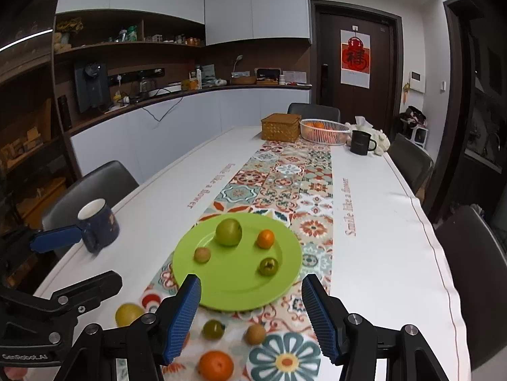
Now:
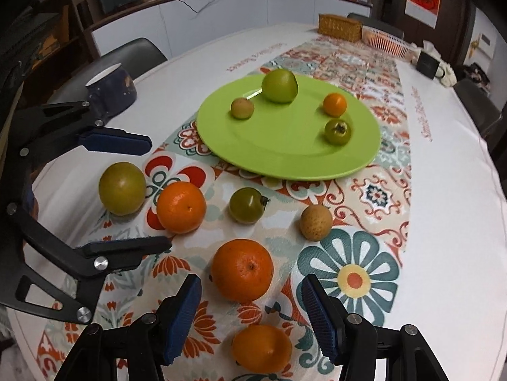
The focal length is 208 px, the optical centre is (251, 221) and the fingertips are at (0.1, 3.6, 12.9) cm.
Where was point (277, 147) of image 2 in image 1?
[229, 285]
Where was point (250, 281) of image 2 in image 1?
[221, 372]
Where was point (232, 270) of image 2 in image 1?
[210, 367]
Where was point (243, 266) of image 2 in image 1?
[215, 364]
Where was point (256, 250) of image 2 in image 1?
[222, 355]
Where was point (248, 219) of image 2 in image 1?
[215, 338]
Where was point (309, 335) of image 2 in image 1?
out of view
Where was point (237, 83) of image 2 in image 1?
[197, 228]
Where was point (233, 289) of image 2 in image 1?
[213, 377]
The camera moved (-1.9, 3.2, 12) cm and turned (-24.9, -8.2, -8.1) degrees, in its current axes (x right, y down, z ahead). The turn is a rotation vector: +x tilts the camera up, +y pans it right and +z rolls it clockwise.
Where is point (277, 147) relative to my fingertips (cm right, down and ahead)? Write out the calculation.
In image 1: (229, 285)
Lens distortion: too large to triangulate
Depth by eye ≈ 20.3 cm
Right of the camera ≈ 2.7 cm
Down from the camera ≈ -7.6 cm
Offset = (right, down, depth) - fingertips = (2.7, -7.6, 20.3) - (0.1, 3.6, 12.9) = (2.6, -11.2, 7.4) cm
Between the fingers? no
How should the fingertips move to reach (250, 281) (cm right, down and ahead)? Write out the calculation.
In image 1: (221, 372)
Lens distortion: too large to triangulate
Depth by eye ≈ 12.1 cm
Right of the camera = (x - centre x) × depth / focal length = (250 - 251) × 12.1 / 208 = -0.1 cm
Down from the camera = (y - centre y) × depth / focal length = (281 - 221) × 12.1 / 208 = 3.5 cm
Offset = (right, down, depth) - fingertips = (-0.1, 3.5, 12.1) - (0.1, 3.6, 12.9) = (-0.2, -0.1, -0.8) cm
Between the fingers? yes
